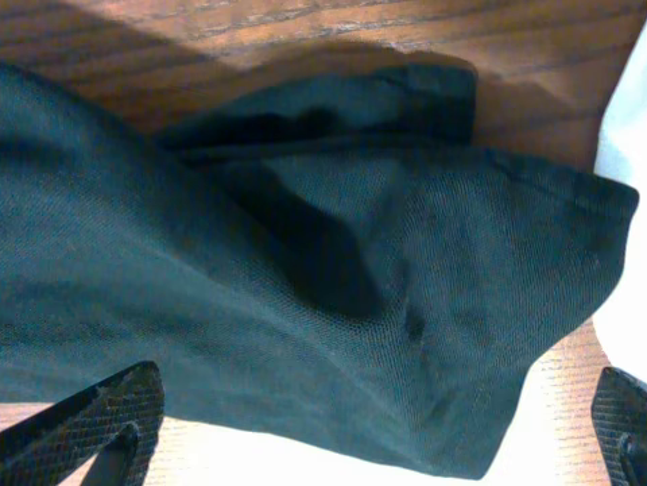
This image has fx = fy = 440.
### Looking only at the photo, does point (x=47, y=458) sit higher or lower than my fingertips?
lower

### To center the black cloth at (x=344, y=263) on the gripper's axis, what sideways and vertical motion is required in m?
0.009 meters left / 0.015 meters up

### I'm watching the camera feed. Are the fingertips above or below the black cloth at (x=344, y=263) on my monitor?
below

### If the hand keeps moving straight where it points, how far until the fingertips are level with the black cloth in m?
around 0.036 meters

